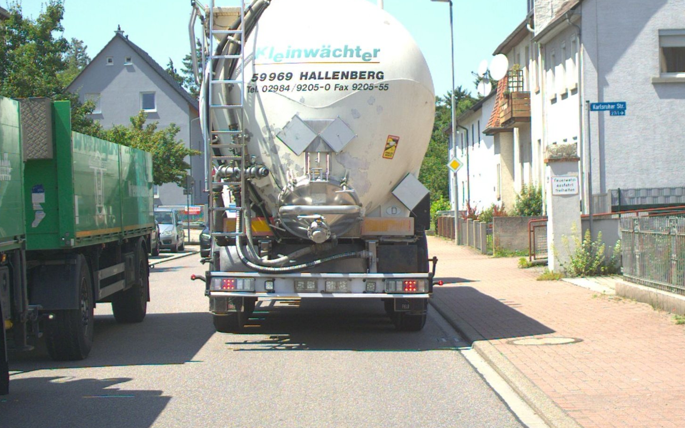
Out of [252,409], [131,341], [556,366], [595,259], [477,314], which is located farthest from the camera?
[595,259]

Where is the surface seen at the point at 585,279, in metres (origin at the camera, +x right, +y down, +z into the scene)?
(4.29, 1.15, 28.52)

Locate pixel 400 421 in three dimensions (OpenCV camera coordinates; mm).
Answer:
(407, 1434, 11224)

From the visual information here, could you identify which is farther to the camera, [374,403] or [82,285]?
[82,285]

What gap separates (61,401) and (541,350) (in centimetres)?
532

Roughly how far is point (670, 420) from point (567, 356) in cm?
430

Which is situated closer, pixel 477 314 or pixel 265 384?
pixel 265 384

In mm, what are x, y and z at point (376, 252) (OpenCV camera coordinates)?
(344, 389, 16427)

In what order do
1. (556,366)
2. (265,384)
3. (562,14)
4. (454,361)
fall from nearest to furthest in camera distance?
(265,384) → (556,366) → (454,361) → (562,14)

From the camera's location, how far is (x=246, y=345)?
1709 centimetres

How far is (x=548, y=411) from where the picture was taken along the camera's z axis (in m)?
11.7

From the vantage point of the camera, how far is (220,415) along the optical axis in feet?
37.5

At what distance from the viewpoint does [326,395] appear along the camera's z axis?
498 inches

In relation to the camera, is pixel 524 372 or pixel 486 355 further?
pixel 486 355

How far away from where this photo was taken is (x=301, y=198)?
53.3ft

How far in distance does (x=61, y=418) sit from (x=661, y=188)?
3188 centimetres

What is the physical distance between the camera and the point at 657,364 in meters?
14.2

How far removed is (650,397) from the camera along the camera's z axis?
12.2m

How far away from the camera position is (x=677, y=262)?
20.6 metres

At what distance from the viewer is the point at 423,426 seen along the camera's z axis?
10980 mm

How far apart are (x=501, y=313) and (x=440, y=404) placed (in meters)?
9.09

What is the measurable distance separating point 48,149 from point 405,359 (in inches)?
176

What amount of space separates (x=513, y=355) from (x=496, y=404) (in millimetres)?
3324
